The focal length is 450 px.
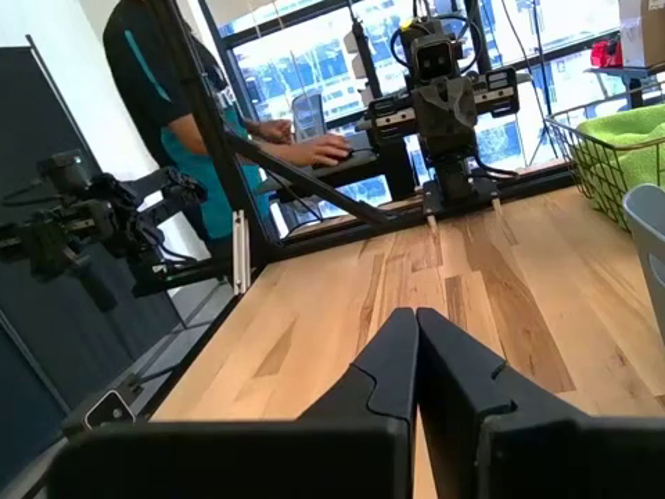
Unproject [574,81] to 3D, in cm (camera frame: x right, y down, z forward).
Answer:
(180.0, -125.5, 317.0)

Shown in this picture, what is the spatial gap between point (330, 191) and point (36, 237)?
0.464m

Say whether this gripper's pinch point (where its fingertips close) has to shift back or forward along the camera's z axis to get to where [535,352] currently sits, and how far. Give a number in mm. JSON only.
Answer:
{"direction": "forward", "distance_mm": 253}

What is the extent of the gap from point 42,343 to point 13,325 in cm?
15.8

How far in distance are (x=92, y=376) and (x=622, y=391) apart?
2.692 m

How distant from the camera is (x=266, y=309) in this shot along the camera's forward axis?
644 millimetres

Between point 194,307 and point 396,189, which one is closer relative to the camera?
point 396,189

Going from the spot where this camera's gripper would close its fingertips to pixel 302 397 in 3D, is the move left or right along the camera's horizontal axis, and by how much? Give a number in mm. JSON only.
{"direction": "left", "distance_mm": 48}

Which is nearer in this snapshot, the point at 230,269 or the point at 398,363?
the point at 398,363

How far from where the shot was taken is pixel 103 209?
2.573ft

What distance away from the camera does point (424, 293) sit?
52.6cm

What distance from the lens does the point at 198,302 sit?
3.437m

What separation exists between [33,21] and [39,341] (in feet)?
5.873

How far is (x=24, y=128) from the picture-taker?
241.5 cm

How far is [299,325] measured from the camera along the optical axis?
56.6cm

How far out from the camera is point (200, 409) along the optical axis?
46.4cm

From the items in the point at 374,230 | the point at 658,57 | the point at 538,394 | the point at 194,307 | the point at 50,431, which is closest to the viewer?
the point at 538,394

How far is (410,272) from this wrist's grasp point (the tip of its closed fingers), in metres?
0.492

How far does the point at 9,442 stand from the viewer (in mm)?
2086

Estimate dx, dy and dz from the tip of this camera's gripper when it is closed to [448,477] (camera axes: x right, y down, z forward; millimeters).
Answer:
(-2, 21, -32)

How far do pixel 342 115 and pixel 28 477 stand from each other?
9.697 ft

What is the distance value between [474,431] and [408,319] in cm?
3.8

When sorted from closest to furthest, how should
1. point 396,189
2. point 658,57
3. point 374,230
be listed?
1. point 374,230
2. point 396,189
3. point 658,57

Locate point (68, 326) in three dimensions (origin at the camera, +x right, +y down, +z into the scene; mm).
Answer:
(-1330, 391, 2423)

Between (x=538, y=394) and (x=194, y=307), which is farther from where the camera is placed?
(x=194, y=307)

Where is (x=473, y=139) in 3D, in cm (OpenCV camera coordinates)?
(22.0, -17.2, 68.3)

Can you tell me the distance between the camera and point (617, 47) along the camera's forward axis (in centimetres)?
239.7
